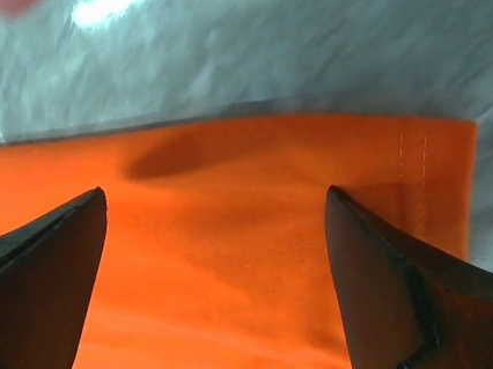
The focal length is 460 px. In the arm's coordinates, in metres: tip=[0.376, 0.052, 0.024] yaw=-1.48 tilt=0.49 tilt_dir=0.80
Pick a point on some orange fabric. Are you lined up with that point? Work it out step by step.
Orange fabric: at (214, 325)
Where the gripper would land: (224, 184)
Gap right in the picture ~ -0.002 m
Gap up in the picture ~ -0.064 m
Picture right, in the arm's axes = (cos(yaw), sin(yaw)) = (cos(-1.48), sin(-1.48)) = (0.091, -0.996)
Picture up, in the arm's axes = (-sin(yaw), cos(yaw)) = (0.996, 0.091)
Move = gap right * picture right + gap up * picture up = -0.002 * (0.091, -0.996) + (-0.064) * (0.996, 0.091) = (-0.064, -0.004) m
Goal = tip + move = (0.376, 0.052) + (-0.064, -0.004) = (0.312, 0.048) m
Length of the move = sqrt((-0.064)**2 + (-0.004)**2) = 0.064 m
Lined up (within 0.02 m)? 0.064 >= 0.02, so no
